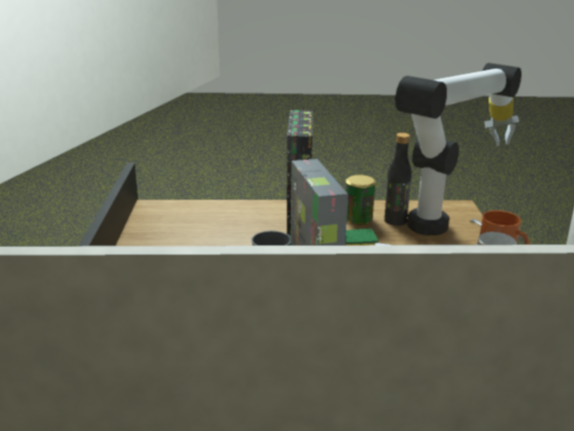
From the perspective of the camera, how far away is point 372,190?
63.62 inches

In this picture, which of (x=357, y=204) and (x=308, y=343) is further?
(x=357, y=204)

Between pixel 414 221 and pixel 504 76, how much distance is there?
45.9cm

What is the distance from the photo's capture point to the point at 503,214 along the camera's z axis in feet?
4.851

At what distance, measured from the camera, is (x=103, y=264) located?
0.763 meters

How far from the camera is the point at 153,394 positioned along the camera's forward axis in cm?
84.4

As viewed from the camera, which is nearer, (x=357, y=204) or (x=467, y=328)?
(x=467, y=328)

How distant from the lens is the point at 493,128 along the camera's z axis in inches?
73.67

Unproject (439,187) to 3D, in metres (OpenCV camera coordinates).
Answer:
(0.369, -0.068, 1.561)

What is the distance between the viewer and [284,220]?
1.670 metres

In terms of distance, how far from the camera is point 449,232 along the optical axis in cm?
161.2

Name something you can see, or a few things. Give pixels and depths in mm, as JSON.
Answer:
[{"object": "can", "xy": [360, 199], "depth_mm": 1612}, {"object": "bottle", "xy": [399, 184], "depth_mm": 1596}]

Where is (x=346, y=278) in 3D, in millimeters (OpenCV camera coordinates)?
(72, 75, 777)

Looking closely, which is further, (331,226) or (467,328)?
(331,226)

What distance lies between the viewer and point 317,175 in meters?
1.204

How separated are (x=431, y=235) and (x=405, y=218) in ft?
0.288

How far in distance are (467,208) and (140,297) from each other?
1.179 m

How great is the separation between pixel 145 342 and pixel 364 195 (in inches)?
35.54
